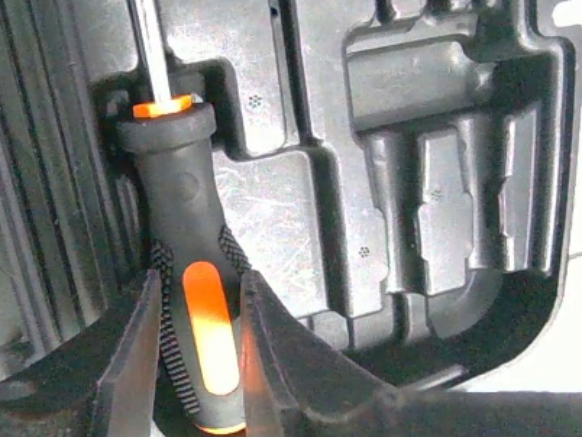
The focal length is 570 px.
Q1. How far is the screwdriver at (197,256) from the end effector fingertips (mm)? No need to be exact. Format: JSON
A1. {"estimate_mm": 14}

